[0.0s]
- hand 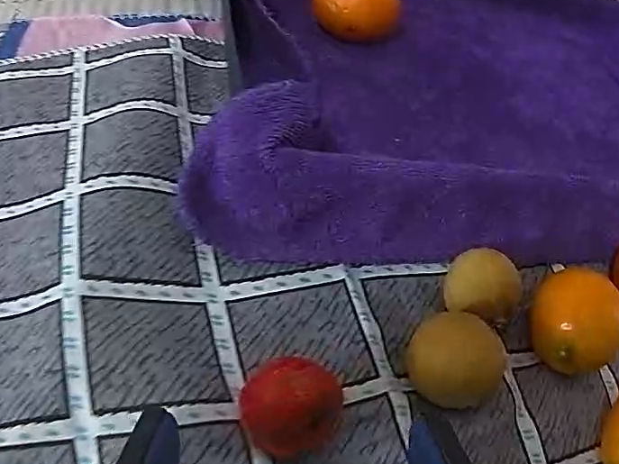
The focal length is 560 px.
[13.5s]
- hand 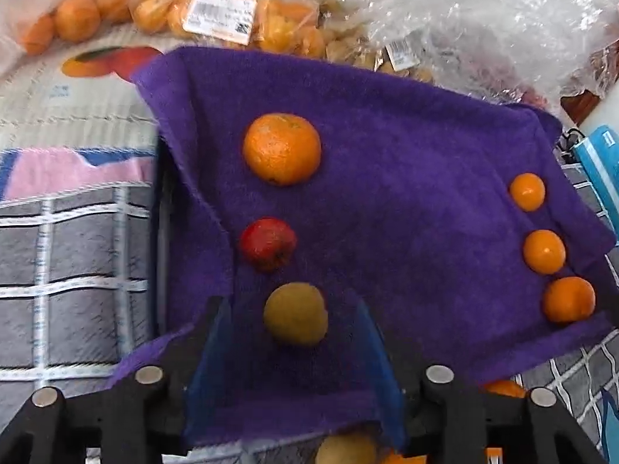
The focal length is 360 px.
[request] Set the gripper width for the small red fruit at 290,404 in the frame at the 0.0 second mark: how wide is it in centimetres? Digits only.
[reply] 2.4
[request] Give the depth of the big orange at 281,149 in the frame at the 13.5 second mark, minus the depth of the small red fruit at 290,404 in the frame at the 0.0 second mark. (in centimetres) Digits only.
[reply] 5.4
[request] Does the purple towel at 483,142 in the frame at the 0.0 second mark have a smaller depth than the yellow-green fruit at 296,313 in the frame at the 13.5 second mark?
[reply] no
